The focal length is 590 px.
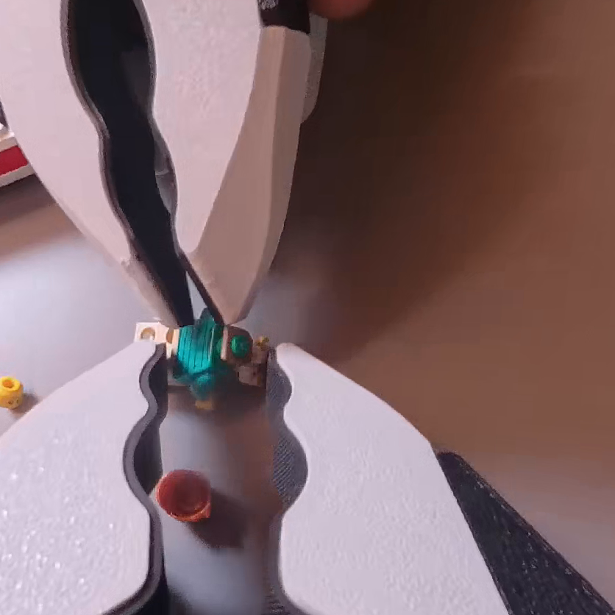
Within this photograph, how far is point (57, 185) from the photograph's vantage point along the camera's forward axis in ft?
0.406

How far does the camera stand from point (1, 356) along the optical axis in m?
0.154

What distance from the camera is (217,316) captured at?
12.6cm

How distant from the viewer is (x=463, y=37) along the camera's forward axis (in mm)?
195

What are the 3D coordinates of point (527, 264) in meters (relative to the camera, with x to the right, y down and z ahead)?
(0.053, -0.009, 0.163)

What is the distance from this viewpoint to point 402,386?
14.9cm

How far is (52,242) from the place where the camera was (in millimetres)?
170

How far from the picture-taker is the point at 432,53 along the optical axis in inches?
7.61

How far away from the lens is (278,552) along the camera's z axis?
7.3 centimetres

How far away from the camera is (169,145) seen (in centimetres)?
11.1
